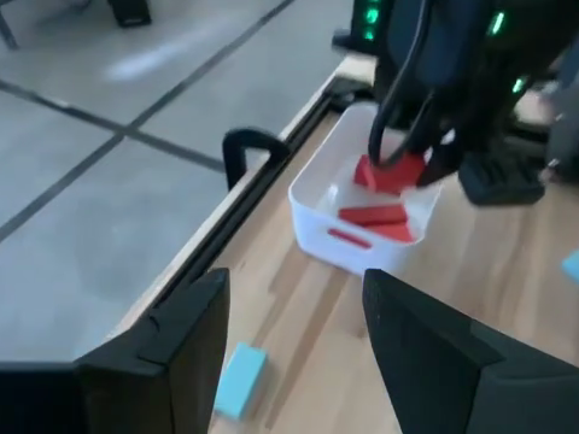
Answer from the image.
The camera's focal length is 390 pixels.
- Is the point at (x=425, y=198) less than 1m away from where the picture was taken? Write 1 for yes and 0 for no.
- 1
- how far away is the point at (x=76, y=345) from the point at (x=92, y=180)
A rough figure will do. Reply in plain English.
- My estimate is 0.8m.
- Which one's nearer, the point at (x=120, y=78) or the point at (x=343, y=140)? Reply in plain English.
- The point at (x=343, y=140) is nearer the lens.
- The point at (x=171, y=345) and the point at (x=92, y=180): which of them is farther from the lens? Reply in plain English.
- That's the point at (x=92, y=180).
- Which is farther out, the point at (x=47, y=115) or the point at (x=76, y=345)? Reply in plain English.
- The point at (x=47, y=115), I'd say.
- Tell me how far it is between the point at (x=343, y=140) and the point at (x=120, y=78). A rough figure will do. Reply in plain English.
- Estimated: 2.4m.
